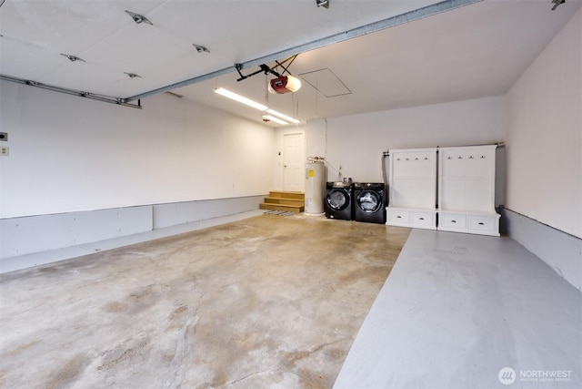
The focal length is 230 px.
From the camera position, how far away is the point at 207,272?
283 centimetres

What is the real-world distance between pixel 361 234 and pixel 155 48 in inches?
172

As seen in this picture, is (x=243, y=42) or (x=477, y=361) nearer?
(x=477, y=361)

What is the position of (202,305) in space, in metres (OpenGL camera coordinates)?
(-0.80, -1.00, -2.12)

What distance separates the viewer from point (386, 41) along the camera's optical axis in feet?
9.99

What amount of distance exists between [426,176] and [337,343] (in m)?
5.04

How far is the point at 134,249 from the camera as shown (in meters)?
3.71

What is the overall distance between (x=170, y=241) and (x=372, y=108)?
5714 mm

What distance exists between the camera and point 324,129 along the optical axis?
7.37 m

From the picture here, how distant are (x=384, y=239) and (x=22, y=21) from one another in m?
5.28

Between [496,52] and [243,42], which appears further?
[496,52]

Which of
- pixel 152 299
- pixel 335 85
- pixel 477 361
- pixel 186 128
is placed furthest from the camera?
pixel 186 128

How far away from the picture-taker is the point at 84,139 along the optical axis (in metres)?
4.05

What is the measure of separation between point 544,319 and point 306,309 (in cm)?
193

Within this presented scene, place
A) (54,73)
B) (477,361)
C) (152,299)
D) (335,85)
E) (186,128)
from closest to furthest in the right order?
(477,361)
(152,299)
(54,73)
(335,85)
(186,128)

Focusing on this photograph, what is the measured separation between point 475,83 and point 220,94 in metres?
5.00

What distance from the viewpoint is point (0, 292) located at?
2346 millimetres

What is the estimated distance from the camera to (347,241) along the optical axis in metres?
4.21

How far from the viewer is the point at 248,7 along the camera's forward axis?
1.94 metres

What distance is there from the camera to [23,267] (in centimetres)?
298

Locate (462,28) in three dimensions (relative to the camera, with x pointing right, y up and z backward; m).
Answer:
(2.05, 1.98, -2.80)

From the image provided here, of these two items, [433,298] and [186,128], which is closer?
[433,298]

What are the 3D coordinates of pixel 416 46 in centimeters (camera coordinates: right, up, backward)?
(171, 201, -320)
